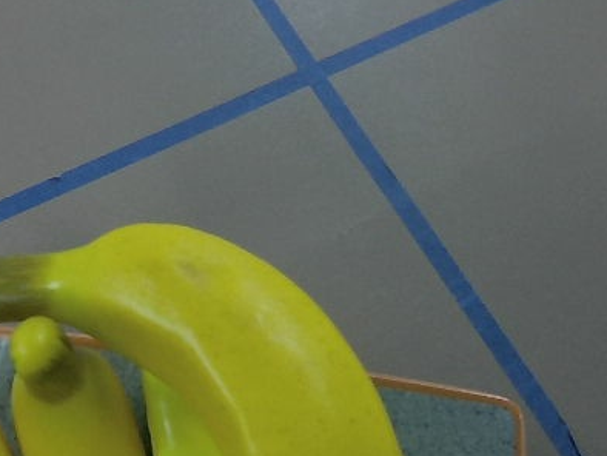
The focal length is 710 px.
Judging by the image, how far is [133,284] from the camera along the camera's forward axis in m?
0.154

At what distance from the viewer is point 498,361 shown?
30.9cm

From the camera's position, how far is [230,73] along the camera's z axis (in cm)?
36.2

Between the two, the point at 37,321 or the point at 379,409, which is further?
the point at 37,321

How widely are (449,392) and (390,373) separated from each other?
0.222ft

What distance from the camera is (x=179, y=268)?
0.153 metres

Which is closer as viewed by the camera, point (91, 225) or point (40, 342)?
point (40, 342)

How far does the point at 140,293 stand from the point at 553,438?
215 millimetres

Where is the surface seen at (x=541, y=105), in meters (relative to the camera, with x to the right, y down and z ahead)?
(0.120, -0.061, 0.367)

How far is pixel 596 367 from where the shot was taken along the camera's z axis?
0.311 m

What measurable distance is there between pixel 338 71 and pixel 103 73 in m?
0.116

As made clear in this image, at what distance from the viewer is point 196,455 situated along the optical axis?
18.5 cm

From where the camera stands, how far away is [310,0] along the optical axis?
385 mm

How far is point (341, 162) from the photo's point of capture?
0.345 m

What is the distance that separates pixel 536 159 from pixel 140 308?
25.6 centimetres

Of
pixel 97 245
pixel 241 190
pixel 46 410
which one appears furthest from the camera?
pixel 241 190

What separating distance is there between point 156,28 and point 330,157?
0.113 metres

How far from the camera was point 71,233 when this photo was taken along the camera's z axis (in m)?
0.321

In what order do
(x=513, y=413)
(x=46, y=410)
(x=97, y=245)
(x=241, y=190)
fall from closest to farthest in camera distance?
1. (x=97, y=245)
2. (x=46, y=410)
3. (x=513, y=413)
4. (x=241, y=190)

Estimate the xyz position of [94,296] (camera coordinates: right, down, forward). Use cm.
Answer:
(-4.6, 1.5, 15.8)

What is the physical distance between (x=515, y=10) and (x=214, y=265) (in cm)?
30.0

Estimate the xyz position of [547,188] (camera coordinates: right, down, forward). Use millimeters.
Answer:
(117, -19, 347)

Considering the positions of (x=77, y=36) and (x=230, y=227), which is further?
(x=77, y=36)
